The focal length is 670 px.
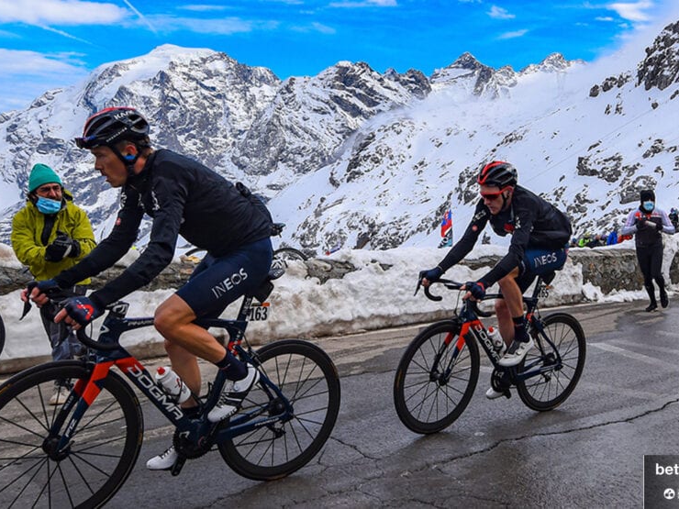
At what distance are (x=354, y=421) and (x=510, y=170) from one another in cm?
231

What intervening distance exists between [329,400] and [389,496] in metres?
0.75

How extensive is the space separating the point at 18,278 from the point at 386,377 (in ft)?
13.5

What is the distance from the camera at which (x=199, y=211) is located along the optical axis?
3.78 metres

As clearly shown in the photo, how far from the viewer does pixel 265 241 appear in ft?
13.2

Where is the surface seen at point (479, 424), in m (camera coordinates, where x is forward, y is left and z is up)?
(5.21, -1.07, -1.30)

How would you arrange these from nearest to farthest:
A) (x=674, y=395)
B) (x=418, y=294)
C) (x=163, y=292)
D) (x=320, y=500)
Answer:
(x=320, y=500), (x=674, y=395), (x=163, y=292), (x=418, y=294)

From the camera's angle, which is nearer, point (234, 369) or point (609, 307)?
point (234, 369)

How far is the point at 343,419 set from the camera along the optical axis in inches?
207

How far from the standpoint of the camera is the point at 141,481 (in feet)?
13.2

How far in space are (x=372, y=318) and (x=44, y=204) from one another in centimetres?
517

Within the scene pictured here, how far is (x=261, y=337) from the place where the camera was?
8.50 metres

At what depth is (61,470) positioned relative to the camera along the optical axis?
3.51 meters

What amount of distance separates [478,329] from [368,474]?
1.54m

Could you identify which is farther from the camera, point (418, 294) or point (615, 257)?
point (615, 257)

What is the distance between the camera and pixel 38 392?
10.7 feet

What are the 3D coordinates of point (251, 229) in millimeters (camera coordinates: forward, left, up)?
(3968, 519, 146)

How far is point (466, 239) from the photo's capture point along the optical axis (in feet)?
18.6

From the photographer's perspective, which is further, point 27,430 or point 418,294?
point 418,294

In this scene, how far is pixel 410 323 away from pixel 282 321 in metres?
2.28

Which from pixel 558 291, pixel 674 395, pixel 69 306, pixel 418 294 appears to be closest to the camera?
pixel 69 306

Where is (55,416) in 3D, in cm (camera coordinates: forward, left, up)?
(343, 147, -84)

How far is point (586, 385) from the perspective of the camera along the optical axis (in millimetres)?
6365
